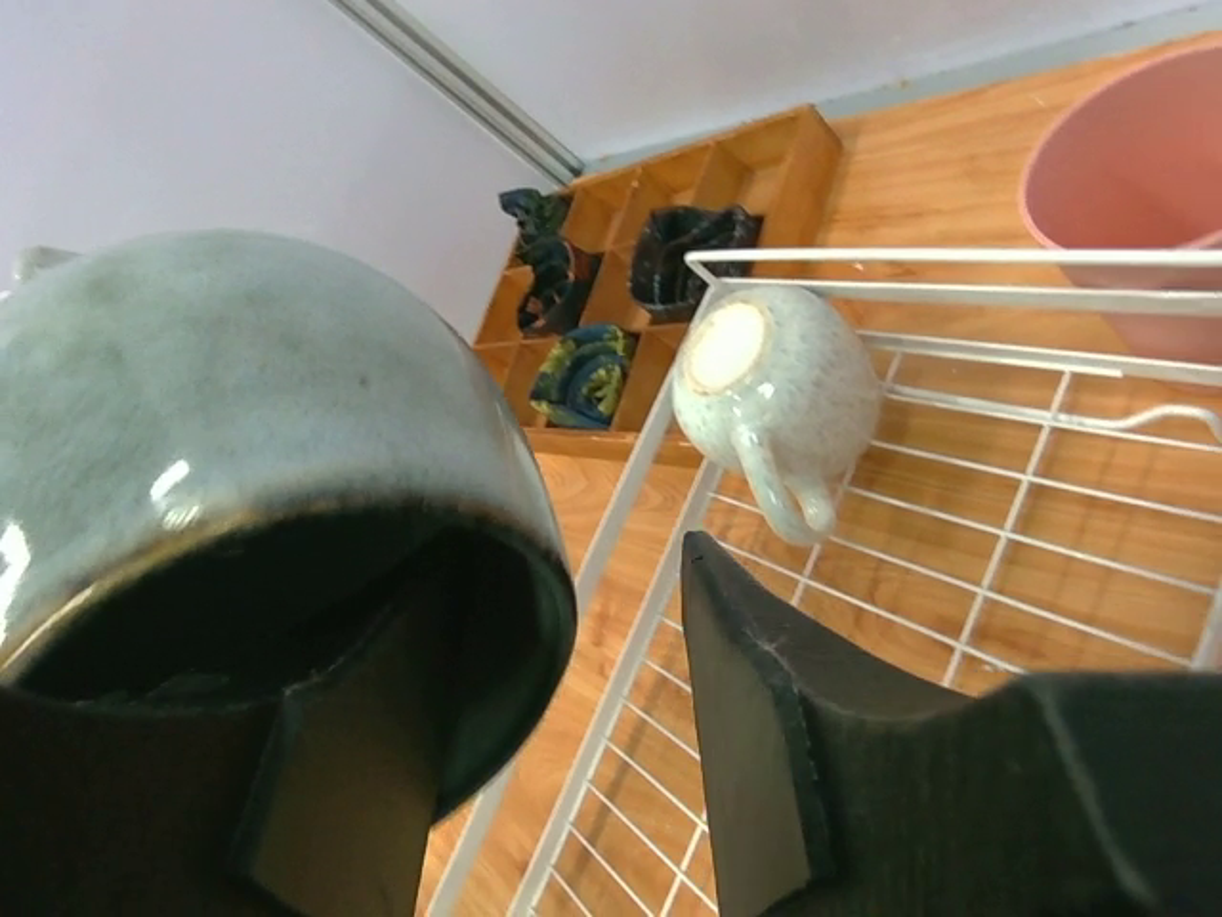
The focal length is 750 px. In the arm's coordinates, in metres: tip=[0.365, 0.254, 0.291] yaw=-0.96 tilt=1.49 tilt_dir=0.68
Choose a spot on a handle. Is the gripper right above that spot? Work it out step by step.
Handle: at (808, 526)
Where the gripper would land: (573, 551)
Offset right in the image: about -0.042 m (measured parallel to the ground, though from here the point appears right of the landing spot)
Offset up in the image: about 0.100 m
Image right, in the arm's axes = (cos(yaw), sin(yaw)) = (cos(-0.96), sin(-0.96)) = (0.574, -0.819)
Image up, in the arm's axes = (-sin(yaw), cos(yaw)) = (0.819, 0.574)
Move = offset right * image right + offset up * image up = -0.042 * (0.574, -0.819) + 0.100 * (0.819, 0.574) = (0.058, 0.092) m
Goal = tip + move = (0.365, 0.254) + (0.058, 0.092) = (0.423, 0.346) m
Distance to move = sqrt(0.058^2 + 0.092^2) = 0.109 m
Lined up (within 0.02 m)? 0.109 >= 0.02, so no
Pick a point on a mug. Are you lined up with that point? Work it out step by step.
Mug: at (778, 392)
Where the gripper would land: (573, 551)
Offset right in the image: about -0.024 m (measured parallel to the ground, though from here the point appears right of the landing spot)
Offset up in the image: about 0.142 m
Image right, in the arm's axes = (cos(yaw), sin(yaw)) = (cos(-0.96), sin(-0.96)) = (0.574, -0.819)
Image up, in the arm's axes = (-sin(yaw), cos(yaw)) = (0.819, 0.574)
Move = offset right * image right + offset up * image up = -0.024 * (0.574, -0.819) + 0.142 * (0.819, 0.574) = (0.103, 0.101) m
Goal = tip + move = (0.365, 0.254) + (0.103, 0.101) = (0.468, 0.355) m
Distance to move = sqrt(0.103^2 + 0.101^2) = 0.144 m
Lined up (within 0.02 m)? 0.144 >= 0.02, so no
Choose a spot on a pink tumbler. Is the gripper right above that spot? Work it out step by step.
Pink tumbler: at (1127, 172)
Where the gripper would land: (573, 551)
Offset right in the image: about 0.127 m
Offset up in the image: about 0.187 m
Image right, in the arm's axes = (cos(yaw), sin(yaw)) = (cos(-0.96), sin(-0.96)) = (0.574, -0.819)
Image up, in the arm's axes = (-sin(yaw), cos(yaw)) = (0.819, 0.574)
Move = offset right * image right + offset up * image up = 0.127 * (0.574, -0.819) + 0.187 * (0.819, 0.574) = (0.226, 0.003) m
Goal = tip + move = (0.365, 0.254) + (0.226, 0.003) = (0.591, 0.257) m
Distance to move = sqrt(0.226^2 + 0.003^2) = 0.226 m
Lined up (within 0.02 m)? 0.226 >= 0.02, so no
